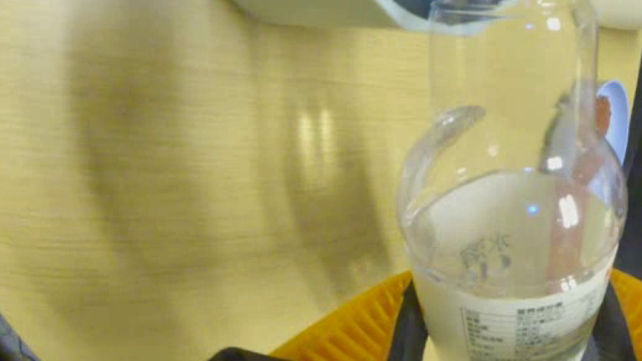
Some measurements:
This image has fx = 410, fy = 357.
Operator: From this vantage point, how far off is the spot at pixel x=621, y=339, in millimeters?
Robot: about 81 millimetres
Operator: What's the depth to the spot at pixel x=418, y=276, in millimeters?
Robot: about 111 millimetres
Operator: Give the depth of the spot at pixel x=324, y=118 relative to the camera. (Unit: millimeters)
Robot: about 239 millimetres
Operator: What's the spatial distance between the spot at pixel x=212, y=51 and the spot at pixel x=350, y=62, in millimeters?
Robot: about 85 millimetres
